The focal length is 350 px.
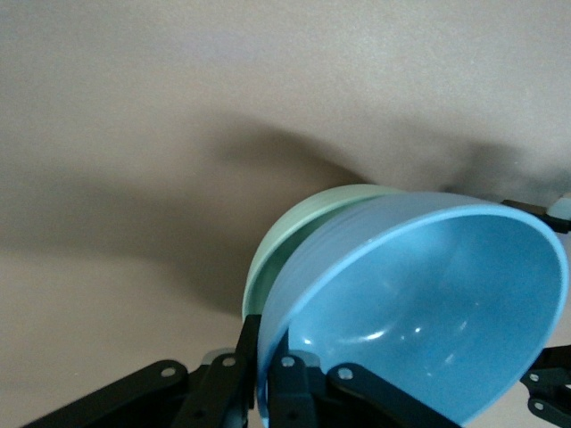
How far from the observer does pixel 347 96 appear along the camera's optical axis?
0.631ft

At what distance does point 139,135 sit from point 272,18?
90 millimetres

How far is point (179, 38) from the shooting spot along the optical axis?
0.540 feet

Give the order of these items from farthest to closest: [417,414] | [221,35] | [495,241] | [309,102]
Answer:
[309,102] → [221,35] → [495,241] → [417,414]

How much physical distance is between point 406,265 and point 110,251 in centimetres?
17.1

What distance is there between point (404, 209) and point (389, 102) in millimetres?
117

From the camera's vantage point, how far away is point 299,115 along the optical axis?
0.631 feet

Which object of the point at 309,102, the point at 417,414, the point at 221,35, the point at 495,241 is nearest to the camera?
the point at 417,414

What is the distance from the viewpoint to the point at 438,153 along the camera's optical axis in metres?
0.219

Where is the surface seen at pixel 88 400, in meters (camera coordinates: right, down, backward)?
(-0.056, 0.051, -0.096)

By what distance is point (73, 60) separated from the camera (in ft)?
0.527

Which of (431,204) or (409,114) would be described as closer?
(431,204)

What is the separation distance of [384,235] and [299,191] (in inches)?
4.86

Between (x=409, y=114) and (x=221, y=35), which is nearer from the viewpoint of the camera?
(x=221, y=35)

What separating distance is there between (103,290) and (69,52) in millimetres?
139

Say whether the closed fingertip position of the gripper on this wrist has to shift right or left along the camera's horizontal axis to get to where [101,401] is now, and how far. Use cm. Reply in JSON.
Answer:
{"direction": "left", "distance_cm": 4.2}

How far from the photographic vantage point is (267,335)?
0.121 meters

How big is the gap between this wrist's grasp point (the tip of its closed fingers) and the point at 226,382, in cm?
6.2

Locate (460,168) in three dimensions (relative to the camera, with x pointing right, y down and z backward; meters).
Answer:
(0.114, -0.033, -0.227)

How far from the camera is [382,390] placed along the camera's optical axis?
0.102 m

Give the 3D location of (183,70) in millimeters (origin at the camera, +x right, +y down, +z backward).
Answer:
(-52, -73, -171)

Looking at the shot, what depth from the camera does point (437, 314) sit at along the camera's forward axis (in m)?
0.171

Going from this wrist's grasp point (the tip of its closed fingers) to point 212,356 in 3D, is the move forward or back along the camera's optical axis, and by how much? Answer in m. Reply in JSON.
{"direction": "back", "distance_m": 0.038}

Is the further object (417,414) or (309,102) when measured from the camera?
(309,102)

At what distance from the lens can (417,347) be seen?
0.173 meters

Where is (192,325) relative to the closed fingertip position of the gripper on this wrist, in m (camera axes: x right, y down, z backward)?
(-0.058, 0.015, -0.083)

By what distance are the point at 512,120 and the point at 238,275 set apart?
0.204 meters
